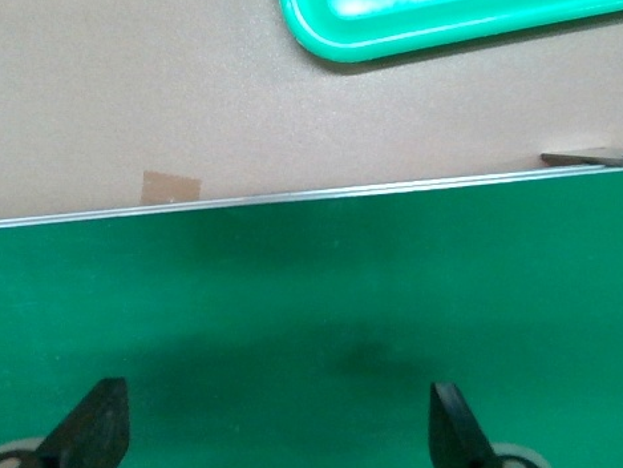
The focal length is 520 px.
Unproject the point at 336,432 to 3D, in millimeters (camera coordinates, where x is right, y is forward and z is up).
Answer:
(10, 210, -79)

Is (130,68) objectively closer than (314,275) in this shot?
No

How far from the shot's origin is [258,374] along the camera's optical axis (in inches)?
8.08

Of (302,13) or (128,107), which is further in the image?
(128,107)

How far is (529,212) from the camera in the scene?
0.191 m

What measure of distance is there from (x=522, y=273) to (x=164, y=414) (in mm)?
152

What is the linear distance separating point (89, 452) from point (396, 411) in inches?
4.72

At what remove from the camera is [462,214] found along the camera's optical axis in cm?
19.1

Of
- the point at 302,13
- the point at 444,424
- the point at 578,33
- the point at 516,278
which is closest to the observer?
the point at 444,424

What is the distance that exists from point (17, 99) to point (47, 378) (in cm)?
14.0

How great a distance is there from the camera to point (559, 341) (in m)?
0.201

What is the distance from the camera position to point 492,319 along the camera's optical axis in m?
0.199

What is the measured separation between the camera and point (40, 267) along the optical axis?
199mm

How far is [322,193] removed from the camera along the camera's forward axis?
0.636 ft

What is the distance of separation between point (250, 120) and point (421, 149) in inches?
3.43

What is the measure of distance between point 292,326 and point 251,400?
0.035m

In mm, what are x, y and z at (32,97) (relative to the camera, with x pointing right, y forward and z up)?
(-140, 255, 68)

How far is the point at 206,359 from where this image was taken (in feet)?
0.671

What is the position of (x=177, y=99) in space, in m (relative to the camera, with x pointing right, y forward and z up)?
(-0.067, 0.254, 0.067)

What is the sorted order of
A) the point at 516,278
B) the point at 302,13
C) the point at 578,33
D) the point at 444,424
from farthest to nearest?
the point at 578,33 → the point at 302,13 → the point at 516,278 → the point at 444,424

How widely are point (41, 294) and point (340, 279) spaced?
116 millimetres

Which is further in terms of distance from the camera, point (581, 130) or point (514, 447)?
point (581, 130)

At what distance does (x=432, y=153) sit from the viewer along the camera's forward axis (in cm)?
25.6
